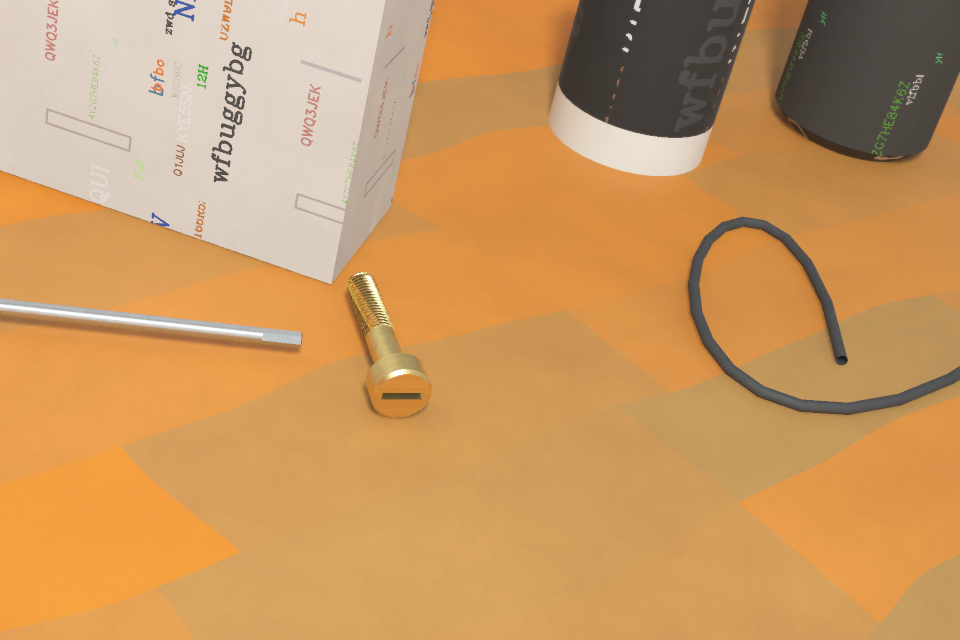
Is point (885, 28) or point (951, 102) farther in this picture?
point (951, 102)

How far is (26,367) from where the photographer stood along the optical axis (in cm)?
35.0

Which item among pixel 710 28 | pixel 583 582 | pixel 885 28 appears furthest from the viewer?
pixel 885 28

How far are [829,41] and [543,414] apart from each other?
233 millimetres

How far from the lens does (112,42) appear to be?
388 millimetres

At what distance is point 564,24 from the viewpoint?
0.61 meters

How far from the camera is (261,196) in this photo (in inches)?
15.70

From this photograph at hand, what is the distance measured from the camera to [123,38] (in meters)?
0.39

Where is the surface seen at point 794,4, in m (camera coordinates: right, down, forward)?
(0.148, -0.148, 0.693)

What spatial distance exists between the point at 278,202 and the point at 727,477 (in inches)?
5.50

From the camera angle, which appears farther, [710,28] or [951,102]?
[951,102]

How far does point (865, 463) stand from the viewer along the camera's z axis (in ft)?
1.29

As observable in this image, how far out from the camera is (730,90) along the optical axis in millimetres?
588

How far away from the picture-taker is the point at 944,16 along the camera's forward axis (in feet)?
1.71

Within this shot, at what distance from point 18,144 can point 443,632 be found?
0.647ft

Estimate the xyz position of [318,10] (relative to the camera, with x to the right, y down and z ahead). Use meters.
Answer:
(-0.040, -0.077, 0.368)

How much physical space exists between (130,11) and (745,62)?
0.31 meters

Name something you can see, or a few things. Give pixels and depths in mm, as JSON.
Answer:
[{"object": "bolt", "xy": [392, 368], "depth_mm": 357}]
